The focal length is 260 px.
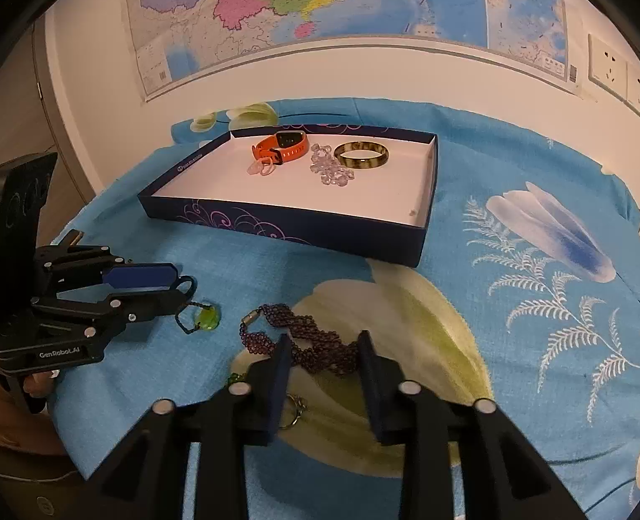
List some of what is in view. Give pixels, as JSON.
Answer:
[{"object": "bracelet", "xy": [304, 327]}]

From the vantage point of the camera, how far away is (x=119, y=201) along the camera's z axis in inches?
12.42

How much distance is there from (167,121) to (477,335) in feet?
2.50

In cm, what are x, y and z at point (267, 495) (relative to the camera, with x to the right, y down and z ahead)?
(-2.4, 10.1, 7.4)

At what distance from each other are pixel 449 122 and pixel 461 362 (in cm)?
33.8

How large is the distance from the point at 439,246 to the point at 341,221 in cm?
7.3

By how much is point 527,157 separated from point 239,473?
442 millimetres

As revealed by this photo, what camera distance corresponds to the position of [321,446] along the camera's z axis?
0.09 m

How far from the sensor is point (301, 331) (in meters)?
0.13

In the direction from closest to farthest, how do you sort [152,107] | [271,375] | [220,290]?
[271,375]
[220,290]
[152,107]

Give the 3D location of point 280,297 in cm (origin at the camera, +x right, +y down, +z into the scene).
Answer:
(-2.4, 2.2, 15.3)

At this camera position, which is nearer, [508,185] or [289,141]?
[508,185]

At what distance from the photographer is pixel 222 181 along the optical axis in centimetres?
27.8

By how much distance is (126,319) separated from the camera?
11.8 cm

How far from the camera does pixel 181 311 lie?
152mm

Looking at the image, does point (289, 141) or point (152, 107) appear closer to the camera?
point (289, 141)

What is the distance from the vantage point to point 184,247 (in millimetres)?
202

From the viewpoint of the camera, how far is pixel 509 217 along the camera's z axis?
17.9 centimetres
